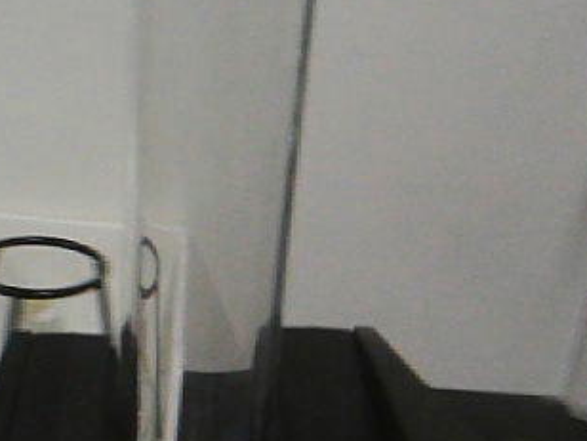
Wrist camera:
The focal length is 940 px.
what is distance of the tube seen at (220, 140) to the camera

Looks like 9.8 cm.

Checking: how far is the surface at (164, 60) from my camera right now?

9.6 cm from the camera.

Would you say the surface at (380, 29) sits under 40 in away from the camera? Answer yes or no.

yes

